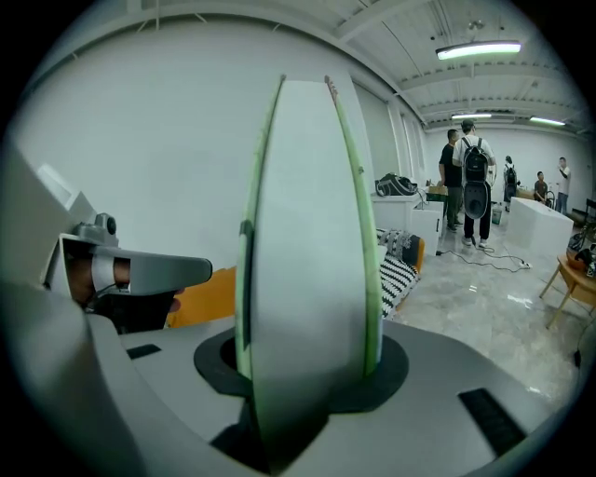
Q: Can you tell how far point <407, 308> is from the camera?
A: 0.90 meters.
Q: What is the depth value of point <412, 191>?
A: 1.20 meters.
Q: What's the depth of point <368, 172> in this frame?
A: 1.47 meters.
